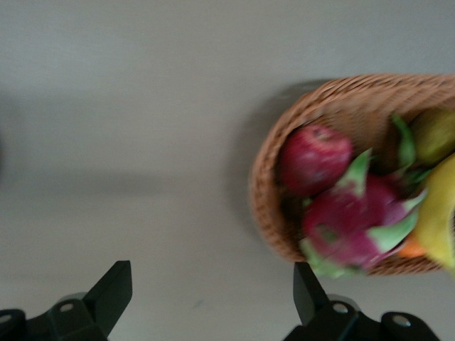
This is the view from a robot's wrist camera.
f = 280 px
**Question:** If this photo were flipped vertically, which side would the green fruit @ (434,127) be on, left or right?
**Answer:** right

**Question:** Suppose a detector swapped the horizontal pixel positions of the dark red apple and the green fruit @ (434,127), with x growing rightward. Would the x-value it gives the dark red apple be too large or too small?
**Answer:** too large

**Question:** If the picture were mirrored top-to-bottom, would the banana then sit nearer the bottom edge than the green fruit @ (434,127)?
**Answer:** no

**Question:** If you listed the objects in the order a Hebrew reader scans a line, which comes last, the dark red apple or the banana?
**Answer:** the dark red apple

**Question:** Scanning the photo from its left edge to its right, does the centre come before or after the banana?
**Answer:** before

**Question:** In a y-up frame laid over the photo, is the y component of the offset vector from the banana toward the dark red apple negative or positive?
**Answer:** positive

